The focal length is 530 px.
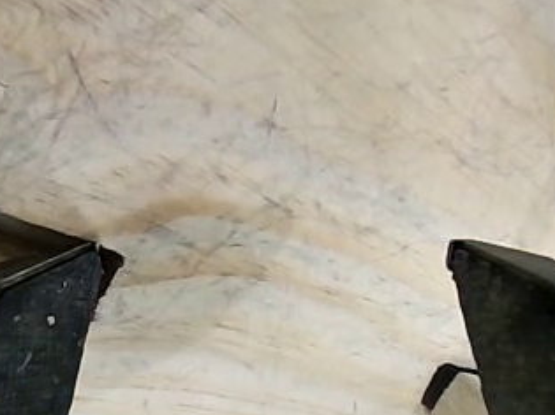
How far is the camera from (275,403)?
0.130 metres

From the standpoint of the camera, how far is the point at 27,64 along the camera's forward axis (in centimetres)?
7.8

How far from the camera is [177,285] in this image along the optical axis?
0.345 ft

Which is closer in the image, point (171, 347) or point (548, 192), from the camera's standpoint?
point (171, 347)

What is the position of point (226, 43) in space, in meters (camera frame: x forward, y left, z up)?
(0.094, 0.009, 0.028)

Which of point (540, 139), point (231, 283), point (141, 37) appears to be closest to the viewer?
point (141, 37)

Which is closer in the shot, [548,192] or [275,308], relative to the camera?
[275,308]

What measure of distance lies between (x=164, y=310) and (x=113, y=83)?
0.045 metres

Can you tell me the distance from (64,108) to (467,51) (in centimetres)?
9.1

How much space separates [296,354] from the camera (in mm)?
126

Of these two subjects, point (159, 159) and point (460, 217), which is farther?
point (460, 217)

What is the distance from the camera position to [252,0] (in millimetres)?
94

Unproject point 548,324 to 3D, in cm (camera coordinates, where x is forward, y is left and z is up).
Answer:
(6.8, -3.5, -1.5)

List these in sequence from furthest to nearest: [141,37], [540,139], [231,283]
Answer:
[540,139] → [231,283] → [141,37]

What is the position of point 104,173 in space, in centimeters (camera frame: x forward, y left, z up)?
(9.0, 2.9, 0.6)

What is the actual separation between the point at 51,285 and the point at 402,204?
0.079 meters

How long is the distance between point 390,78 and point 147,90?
53mm

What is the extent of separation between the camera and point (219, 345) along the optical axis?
0.373 ft

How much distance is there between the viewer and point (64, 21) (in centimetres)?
8.0

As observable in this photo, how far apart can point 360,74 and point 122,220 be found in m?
0.056

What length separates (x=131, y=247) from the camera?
0.322 feet

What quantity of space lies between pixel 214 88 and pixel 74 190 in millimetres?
29

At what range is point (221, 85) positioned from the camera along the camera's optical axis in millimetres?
95
